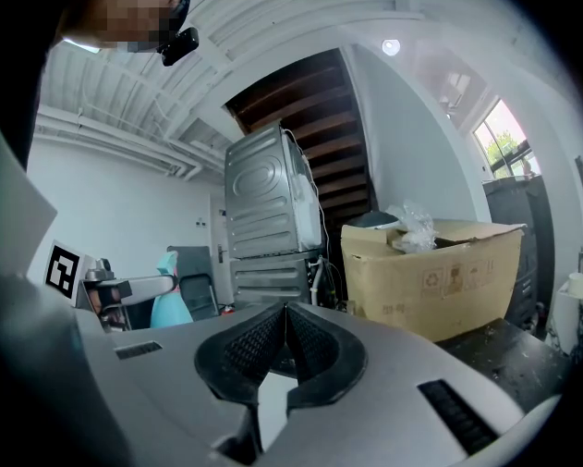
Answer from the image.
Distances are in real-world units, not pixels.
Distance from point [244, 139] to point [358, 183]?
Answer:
I'd say 158.1 cm.
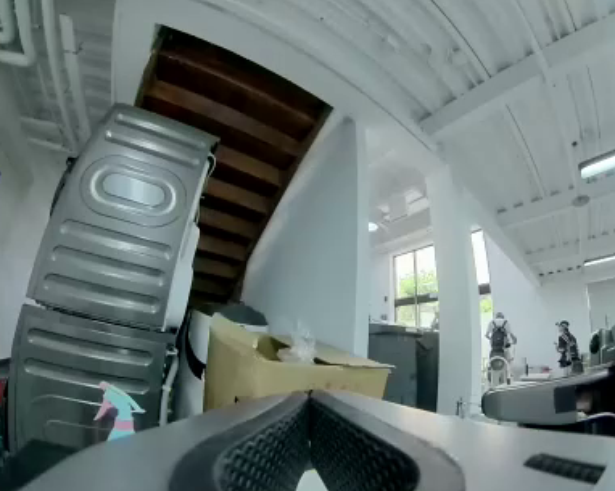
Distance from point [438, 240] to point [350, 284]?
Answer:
I'd say 103.0 cm.
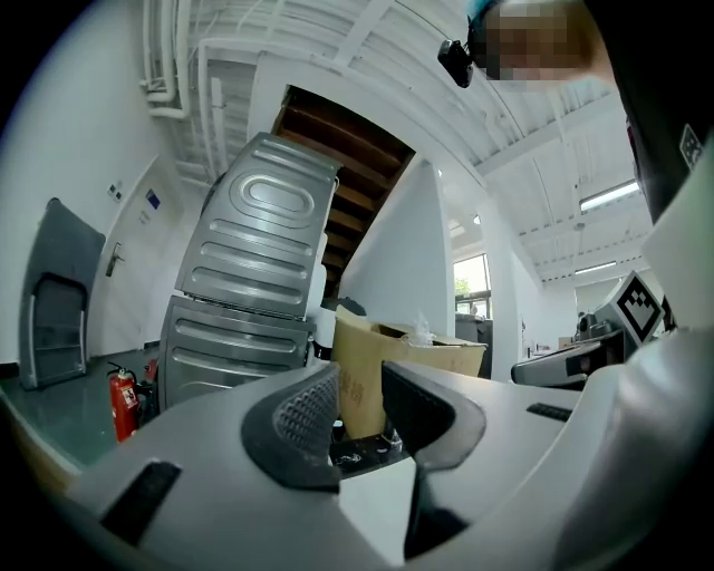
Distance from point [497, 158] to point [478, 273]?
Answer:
I'd say 240.2 cm.
